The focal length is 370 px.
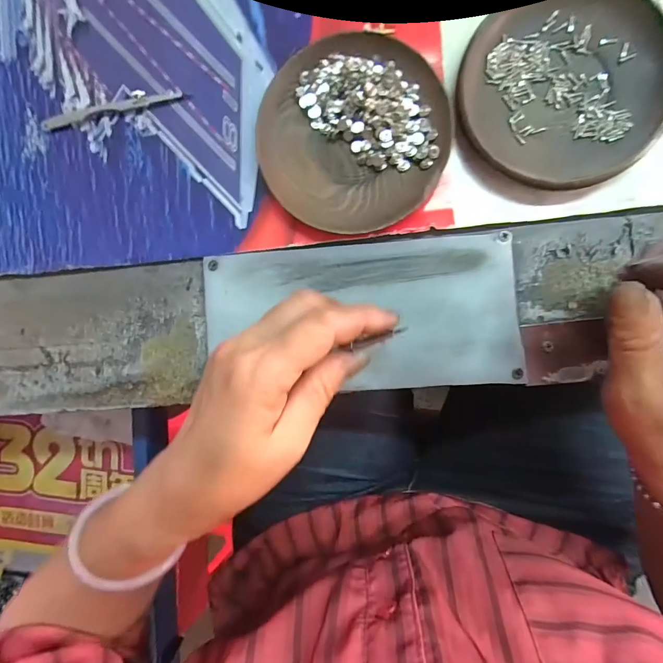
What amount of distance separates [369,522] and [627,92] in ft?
1.104

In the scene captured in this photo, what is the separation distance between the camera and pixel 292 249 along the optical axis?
244 millimetres

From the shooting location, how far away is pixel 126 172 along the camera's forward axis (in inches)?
10.16

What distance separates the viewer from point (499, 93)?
221 mm

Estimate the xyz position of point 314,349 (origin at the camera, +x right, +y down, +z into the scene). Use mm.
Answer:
(-8, 8, 165)

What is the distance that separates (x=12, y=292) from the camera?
0.272m

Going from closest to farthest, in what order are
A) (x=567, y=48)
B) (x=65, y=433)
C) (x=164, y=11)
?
(x=567, y=48) < (x=164, y=11) < (x=65, y=433)

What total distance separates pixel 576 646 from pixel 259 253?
10.72 inches

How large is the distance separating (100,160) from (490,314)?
0.928 ft

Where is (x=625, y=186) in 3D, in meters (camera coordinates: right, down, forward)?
(0.174, -0.085, 0.220)

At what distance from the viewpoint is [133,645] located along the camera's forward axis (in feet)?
0.806

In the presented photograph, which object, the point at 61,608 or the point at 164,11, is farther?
the point at 164,11

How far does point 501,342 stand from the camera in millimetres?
227

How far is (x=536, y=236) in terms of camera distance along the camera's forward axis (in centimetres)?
23.0

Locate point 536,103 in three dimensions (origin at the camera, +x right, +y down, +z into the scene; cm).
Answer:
(12.2, -13.6, 22.2)

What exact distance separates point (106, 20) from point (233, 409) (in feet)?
0.947

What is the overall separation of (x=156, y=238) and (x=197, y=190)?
1.74 inches

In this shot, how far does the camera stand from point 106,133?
0.850ft

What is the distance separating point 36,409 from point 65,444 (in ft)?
0.759

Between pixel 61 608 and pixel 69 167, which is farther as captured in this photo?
pixel 69 167

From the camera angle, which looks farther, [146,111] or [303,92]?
[146,111]

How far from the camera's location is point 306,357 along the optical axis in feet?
0.538

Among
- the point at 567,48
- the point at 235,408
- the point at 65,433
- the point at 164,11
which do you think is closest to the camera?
the point at 235,408
